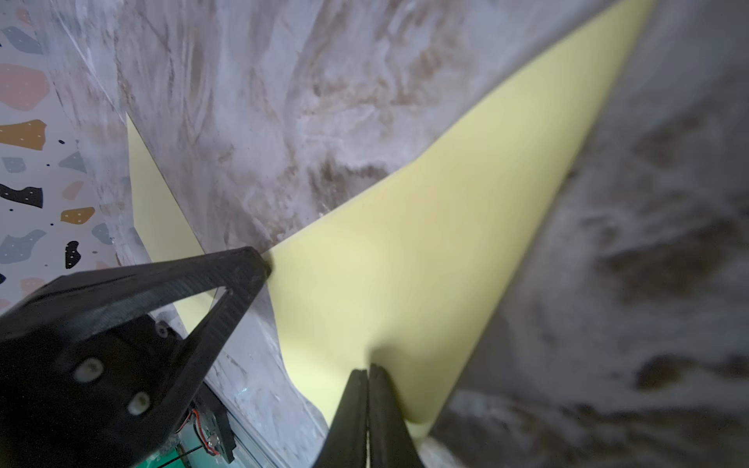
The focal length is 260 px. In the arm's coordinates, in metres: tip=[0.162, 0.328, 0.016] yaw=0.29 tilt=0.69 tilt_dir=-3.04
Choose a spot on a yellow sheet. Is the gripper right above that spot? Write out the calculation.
Yellow sheet: at (388, 281)
Where the gripper would land: (375, 376)
Error right in the picture ~ 0.006 m
Error up in the picture ~ 0.040 m
Picture right, in the arm's axes = (cos(yaw), sin(yaw)) = (cos(0.29), sin(0.29)) = (0.958, 0.286)
Picture up, in the arm's axes = (-sin(yaw), cos(yaw)) = (-0.286, 0.958)
Move = error right * picture right + error up * picture up = 0.006 * (0.958, 0.286) + 0.040 * (-0.286, 0.958) = (-0.006, 0.040) m
Goal = tip + move = (0.162, 0.328) + (-0.006, 0.040) = (0.156, 0.368) m
Length of the move = sqrt((-0.006)**2 + 0.040**2) = 0.040 m
Lined up (within 0.02 m)? 0.040 >= 0.02, so no
